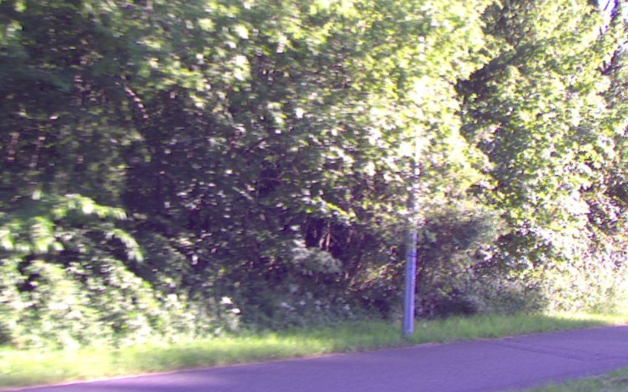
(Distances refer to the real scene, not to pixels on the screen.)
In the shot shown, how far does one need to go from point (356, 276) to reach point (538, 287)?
15.0 feet

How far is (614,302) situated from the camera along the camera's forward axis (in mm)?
20411

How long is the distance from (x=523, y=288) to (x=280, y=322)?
759 centimetres

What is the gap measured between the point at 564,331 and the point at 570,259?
539cm

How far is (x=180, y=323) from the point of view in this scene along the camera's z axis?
413 inches

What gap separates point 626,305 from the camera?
66.9 ft

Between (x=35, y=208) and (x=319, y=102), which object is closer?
(x=35, y=208)

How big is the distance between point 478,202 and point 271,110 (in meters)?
6.80

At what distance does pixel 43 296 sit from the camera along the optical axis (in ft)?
31.4

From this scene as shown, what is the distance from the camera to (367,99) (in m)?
10.7

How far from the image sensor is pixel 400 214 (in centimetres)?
1285

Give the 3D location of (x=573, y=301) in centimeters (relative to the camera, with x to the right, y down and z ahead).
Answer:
(606, 244, 1902)

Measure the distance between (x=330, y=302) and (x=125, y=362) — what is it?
6.16m

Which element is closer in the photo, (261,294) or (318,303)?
(261,294)

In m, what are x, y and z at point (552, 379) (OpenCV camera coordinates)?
(2.90, 2.18, 9.78)

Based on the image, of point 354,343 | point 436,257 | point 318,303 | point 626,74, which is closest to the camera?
point 354,343

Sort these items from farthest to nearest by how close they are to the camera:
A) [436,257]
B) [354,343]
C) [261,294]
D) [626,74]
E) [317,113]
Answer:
[626,74], [436,257], [261,294], [354,343], [317,113]

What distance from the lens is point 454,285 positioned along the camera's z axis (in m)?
16.5

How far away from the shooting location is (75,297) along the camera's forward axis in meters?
9.29

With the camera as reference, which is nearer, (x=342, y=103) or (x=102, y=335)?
(x=102, y=335)

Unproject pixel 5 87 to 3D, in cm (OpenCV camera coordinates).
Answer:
(-419, -143, 1024)

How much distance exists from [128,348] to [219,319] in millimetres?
2056

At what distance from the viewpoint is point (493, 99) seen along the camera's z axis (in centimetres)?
1881
